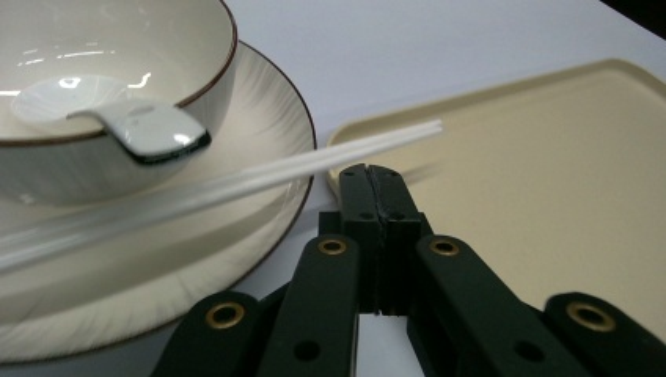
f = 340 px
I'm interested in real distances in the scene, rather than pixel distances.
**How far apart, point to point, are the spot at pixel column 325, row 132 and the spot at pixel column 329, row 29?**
roughly 12.6 centimeters

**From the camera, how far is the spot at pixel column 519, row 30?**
roughly 37.4 centimeters

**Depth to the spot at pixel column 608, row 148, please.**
roughly 27.0 centimeters

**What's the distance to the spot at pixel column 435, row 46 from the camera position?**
roughly 31.1 centimeters

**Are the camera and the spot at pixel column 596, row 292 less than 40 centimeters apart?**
yes

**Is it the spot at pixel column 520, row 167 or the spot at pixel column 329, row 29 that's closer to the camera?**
the spot at pixel column 520, row 167

